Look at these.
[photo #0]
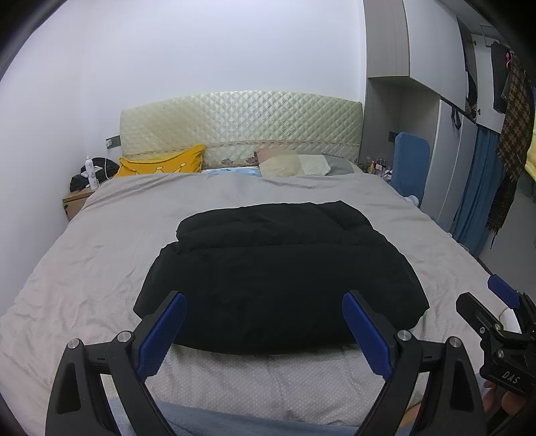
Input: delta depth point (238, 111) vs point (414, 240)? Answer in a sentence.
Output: Along the optical axis, point (238, 111) is offset behind point (414, 240) by 55.6 centimetres.
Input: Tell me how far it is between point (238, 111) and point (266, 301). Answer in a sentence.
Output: Point (238, 111) and point (266, 301) sit about 125.2 centimetres from each other.
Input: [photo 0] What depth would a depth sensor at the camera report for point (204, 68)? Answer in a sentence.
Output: Seen from the camera, point (204, 68) lies at a depth of 99.0 centimetres.
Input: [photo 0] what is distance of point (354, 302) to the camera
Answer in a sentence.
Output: Point (354, 302) appears at a camera distance of 10.0 centimetres.
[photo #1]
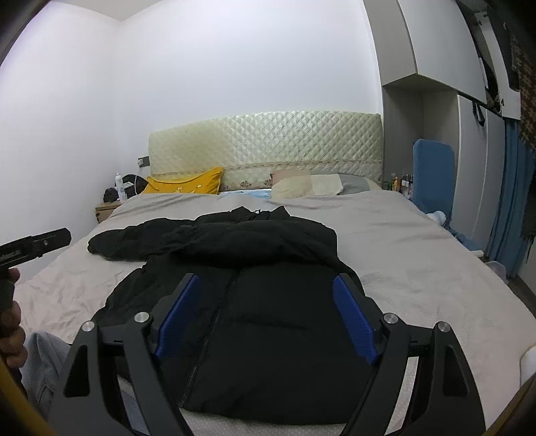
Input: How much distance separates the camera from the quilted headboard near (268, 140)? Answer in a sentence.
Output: The distance from the camera to the quilted headboard near (268, 140) is 129.3 centimetres.
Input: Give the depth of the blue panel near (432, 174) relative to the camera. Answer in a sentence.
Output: Looking through the camera, the blue panel near (432, 174) is about 84.3 centimetres away.
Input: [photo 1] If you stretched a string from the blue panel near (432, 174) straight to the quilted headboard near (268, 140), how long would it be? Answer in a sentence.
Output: The distance from the blue panel near (432, 174) to the quilted headboard near (268, 140) is 105.0 centimetres.
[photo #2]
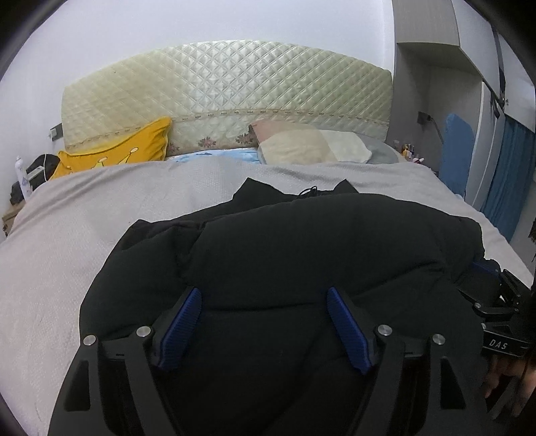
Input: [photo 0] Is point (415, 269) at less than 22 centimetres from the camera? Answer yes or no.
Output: No
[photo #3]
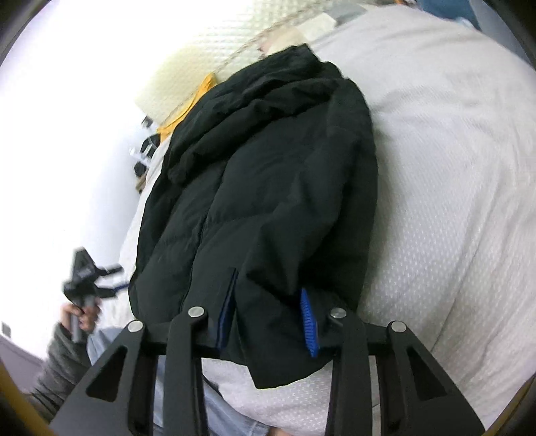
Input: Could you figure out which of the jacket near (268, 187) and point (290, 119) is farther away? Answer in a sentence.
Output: From the camera's viewpoint, the farther of the jacket near (268, 187) and point (290, 119) is point (290, 119).
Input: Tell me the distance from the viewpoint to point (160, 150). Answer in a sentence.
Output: Seen from the camera, point (160, 150) lies at a depth of 112.2 centimetres.
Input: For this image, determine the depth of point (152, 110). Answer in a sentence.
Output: Point (152, 110) sits 121.9 centimetres from the camera.
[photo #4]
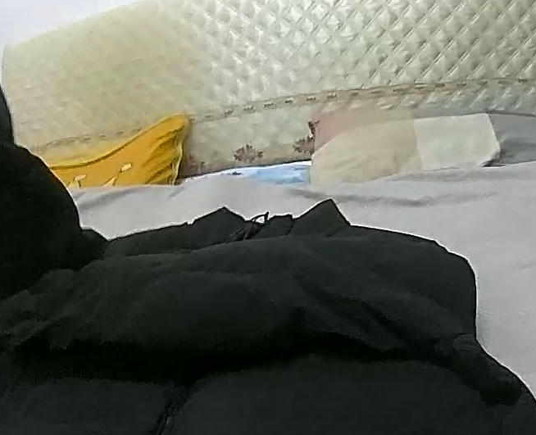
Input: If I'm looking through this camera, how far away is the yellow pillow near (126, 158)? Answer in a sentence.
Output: Along the camera's viewing axis, the yellow pillow near (126, 158) is 123.8 centimetres out.
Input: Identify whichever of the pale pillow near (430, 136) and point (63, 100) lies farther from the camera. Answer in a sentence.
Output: Of the pale pillow near (430, 136) and point (63, 100), the camera is farther from point (63, 100).
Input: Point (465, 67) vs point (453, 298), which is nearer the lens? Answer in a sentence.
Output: Checking point (465, 67) against point (453, 298), the one with less depth is point (453, 298).
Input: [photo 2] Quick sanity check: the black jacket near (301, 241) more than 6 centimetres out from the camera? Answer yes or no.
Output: Yes
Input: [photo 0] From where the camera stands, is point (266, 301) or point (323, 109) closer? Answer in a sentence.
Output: Between point (323, 109) and point (266, 301), the nearer to the camera turns out to be point (266, 301).
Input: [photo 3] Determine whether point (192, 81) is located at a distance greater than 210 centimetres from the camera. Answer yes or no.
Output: No
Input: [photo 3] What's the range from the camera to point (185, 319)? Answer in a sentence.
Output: The scene depth at point (185, 319) is 7.2 centimetres.
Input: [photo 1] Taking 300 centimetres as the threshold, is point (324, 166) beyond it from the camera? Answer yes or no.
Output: No
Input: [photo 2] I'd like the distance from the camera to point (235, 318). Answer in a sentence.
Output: From the lens, point (235, 318) is about 10.8 centimetres away.
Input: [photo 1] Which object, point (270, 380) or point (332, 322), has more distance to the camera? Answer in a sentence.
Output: Of point (270, 380) and point (332, 322), the one farther from the camera is point (332, 322).
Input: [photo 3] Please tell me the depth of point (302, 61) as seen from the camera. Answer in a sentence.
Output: Point (302, 61) appears at a camera distance of 28.0 centimetres.
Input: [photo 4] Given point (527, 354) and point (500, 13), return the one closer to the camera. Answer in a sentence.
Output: Looking at point (527, 354) and point (500, 13), the camera sits closer to point (527, 354).
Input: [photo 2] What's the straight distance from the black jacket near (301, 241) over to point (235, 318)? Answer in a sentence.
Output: Taking depth into account, the black jacket near (301, 241) and point (235, 318) are 6.0 centimetres apart.
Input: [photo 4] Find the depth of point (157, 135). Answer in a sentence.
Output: From where the picture was taken, point (157, 135) is about 127.0 centimetres away.
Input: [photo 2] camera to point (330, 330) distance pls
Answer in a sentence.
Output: The estimated depth of point (330, 330) from the camera is 9.9 centimetres.
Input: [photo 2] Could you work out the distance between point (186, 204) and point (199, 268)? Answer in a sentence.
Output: The 3D distance between point (186, 204) and point (199, 268) comes to 27.7 centimetres.
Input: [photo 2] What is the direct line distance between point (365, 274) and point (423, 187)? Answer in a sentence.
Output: Point (365, 274) and point (423, 187) are 59.1 centimetres apart.
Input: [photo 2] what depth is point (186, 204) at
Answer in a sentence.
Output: From where the picture was taken, point (186, 204) is about 36.4 centimetres away.
